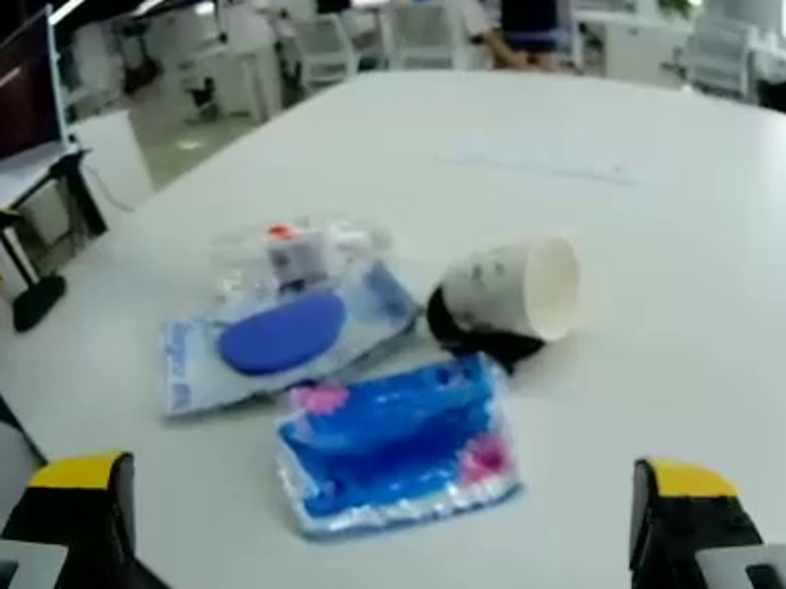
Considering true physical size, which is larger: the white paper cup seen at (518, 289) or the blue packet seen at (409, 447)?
The blue packet.

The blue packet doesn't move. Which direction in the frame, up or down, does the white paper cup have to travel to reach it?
Down.

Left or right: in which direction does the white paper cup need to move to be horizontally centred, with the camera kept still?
Left.

